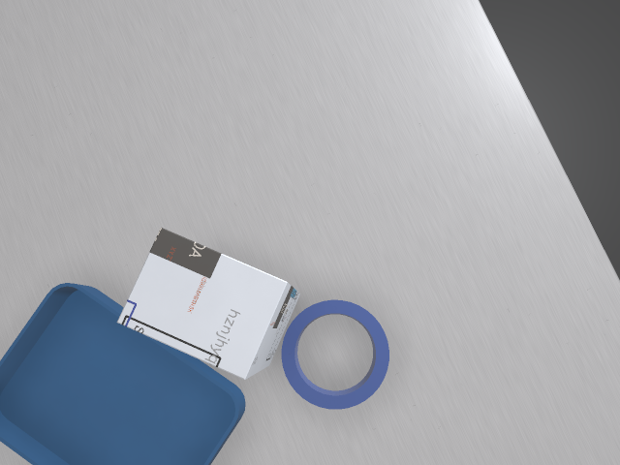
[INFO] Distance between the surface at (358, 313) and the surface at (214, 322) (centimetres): 18
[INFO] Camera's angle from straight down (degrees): 8
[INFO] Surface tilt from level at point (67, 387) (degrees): 0
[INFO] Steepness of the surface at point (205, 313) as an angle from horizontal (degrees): 0
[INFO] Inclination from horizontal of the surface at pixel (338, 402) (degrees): 0
